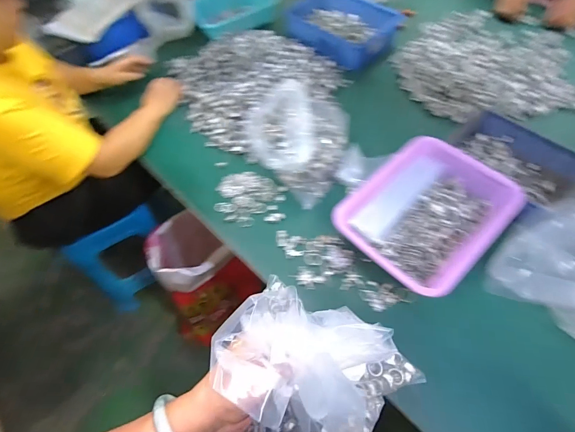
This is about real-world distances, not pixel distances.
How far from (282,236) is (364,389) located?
1.058 feet

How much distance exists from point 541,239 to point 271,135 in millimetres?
561

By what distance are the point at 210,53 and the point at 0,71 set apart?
1.680 feet

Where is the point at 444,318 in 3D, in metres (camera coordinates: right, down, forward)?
(0.317, 0.206, 0.653)

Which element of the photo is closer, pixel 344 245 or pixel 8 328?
pixel 344 245

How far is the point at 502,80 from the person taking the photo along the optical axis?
0.796 m

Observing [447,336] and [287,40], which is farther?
[287,40]

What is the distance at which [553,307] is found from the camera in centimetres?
55.5

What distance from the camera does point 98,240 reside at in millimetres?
1057

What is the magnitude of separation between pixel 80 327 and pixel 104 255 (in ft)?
1.443

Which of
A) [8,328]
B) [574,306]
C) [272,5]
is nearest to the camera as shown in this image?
[574,306]

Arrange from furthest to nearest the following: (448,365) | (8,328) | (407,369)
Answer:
1. (8,328)
2. (448,365)
3. (407,369)

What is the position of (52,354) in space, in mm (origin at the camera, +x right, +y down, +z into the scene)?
(-954, 560, 1255)

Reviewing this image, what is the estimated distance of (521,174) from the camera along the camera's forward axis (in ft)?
2.244

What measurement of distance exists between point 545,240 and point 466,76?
0.445 metres

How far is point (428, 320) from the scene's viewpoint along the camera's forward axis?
0.679 m

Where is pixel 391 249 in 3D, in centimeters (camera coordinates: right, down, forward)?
(19.5, 6.2, 60.4)

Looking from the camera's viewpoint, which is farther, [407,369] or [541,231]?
[541,231]

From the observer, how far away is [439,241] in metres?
0.616

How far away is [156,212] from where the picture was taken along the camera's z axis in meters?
1.091

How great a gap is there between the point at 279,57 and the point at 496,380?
0.885 metres

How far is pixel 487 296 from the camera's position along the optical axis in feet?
1.925

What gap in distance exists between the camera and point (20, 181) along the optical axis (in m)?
0.695
